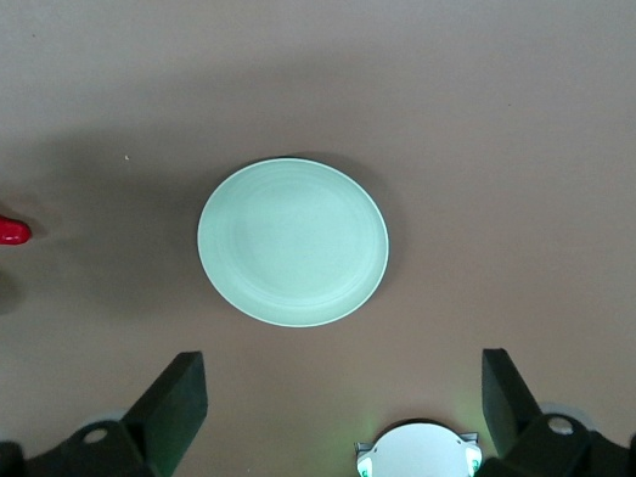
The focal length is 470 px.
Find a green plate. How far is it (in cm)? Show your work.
Pixel: (292, 239)
Edges: (198, 242), (387, 242)
Size in the image = 387 - 198 = 189 px
Real size ≈ 22.2 cm
Depth = focal length * real size / size in the image = 470 * 22.2 / 189 = 55.2 cm
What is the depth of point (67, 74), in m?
0.51
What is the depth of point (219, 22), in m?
0.49
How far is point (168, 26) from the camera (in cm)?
48.9
